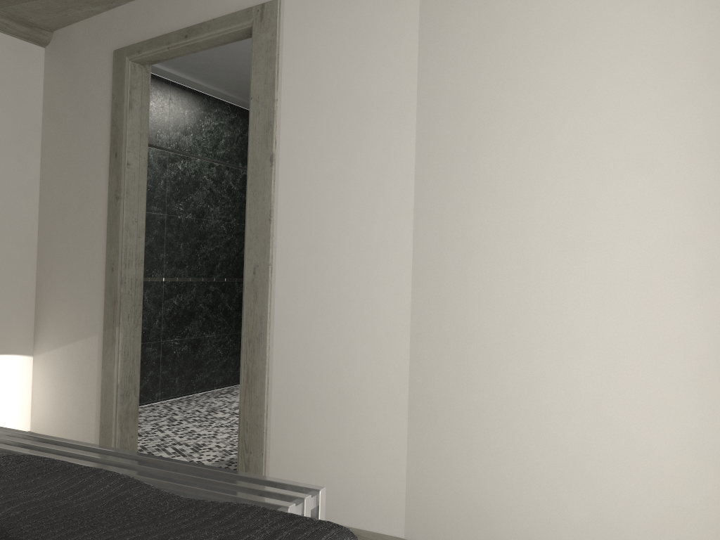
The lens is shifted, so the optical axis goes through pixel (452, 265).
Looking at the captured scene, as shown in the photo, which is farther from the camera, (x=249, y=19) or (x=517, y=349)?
(x=249, y=19)

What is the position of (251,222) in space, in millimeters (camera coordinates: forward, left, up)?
(3094, 1011, 216)

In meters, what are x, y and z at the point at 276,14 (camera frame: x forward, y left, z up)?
(3.04, 0.87, 1.24)

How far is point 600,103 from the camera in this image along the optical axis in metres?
2.29

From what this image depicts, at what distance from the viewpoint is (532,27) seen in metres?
2.44

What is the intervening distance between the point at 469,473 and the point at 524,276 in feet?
2.79

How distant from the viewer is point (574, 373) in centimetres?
231

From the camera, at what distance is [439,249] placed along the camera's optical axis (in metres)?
2.65

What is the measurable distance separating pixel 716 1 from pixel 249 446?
2.79m

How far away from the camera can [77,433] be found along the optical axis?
396 cm

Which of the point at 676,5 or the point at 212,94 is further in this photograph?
the point at 212,94

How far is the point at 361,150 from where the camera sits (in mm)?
2842

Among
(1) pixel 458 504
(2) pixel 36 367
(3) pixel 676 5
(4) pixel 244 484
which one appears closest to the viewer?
(4) pixel 244 484

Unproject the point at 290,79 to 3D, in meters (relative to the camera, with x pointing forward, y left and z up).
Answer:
(3.01, 0.79, 0.91)

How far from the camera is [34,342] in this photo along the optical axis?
430cm

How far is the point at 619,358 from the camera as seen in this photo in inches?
87.3

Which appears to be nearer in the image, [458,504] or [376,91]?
[458,504]

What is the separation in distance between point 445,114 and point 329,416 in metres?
1.48

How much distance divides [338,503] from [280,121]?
1.84 meters

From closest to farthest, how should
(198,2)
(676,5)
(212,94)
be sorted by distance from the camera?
(676,5) → (198,2) → (212,94)

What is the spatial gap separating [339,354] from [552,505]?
1.16 meters

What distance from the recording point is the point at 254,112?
10.2 feet

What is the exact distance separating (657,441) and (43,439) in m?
2.15
